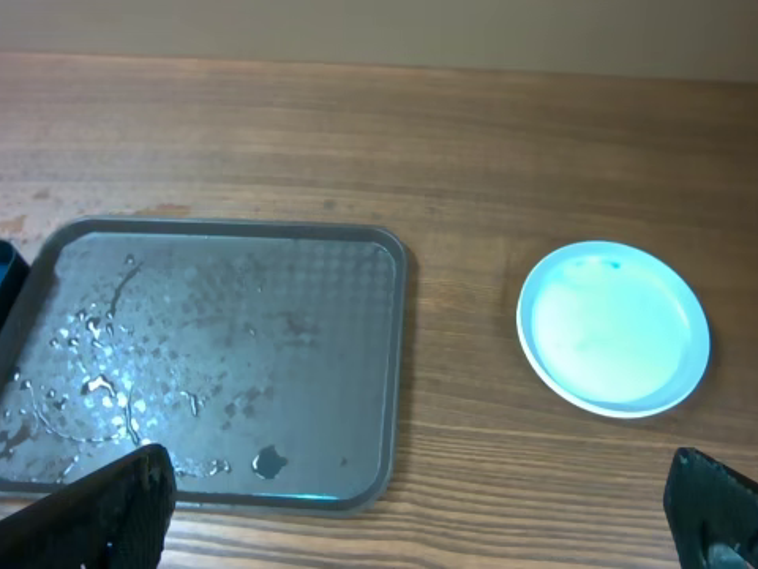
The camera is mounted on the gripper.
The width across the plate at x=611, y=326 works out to 7in.
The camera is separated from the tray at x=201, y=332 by 21in.
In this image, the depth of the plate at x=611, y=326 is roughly 21in.
